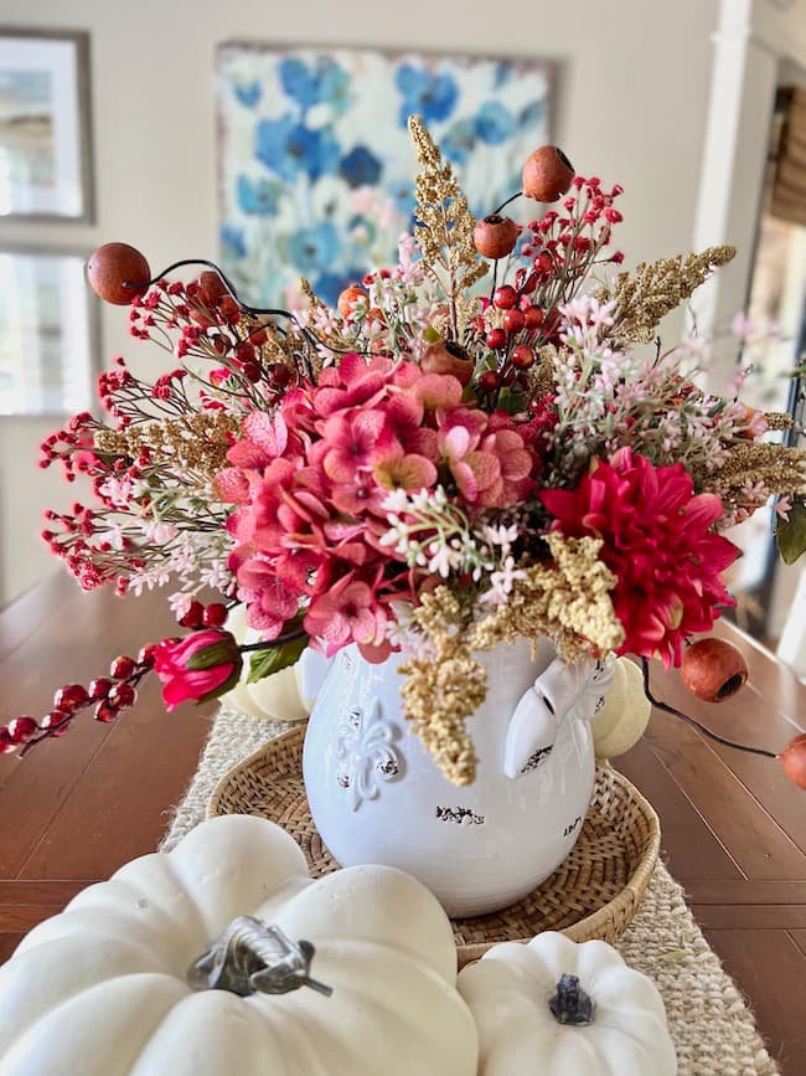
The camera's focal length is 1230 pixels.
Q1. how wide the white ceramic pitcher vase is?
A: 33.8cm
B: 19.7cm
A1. B: 19.7cm

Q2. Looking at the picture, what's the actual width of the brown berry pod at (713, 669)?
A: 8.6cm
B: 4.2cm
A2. B: 4.2cm

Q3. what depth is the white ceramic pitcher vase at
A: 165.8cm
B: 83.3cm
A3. B: 83.3cm

